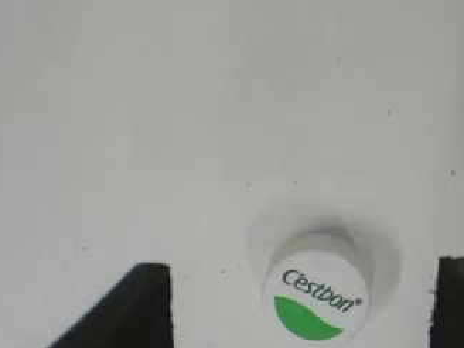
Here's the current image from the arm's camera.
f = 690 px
How deep is the cap relative to the fingertips, in the gripper's pointing direction in cm? Just the number.
3

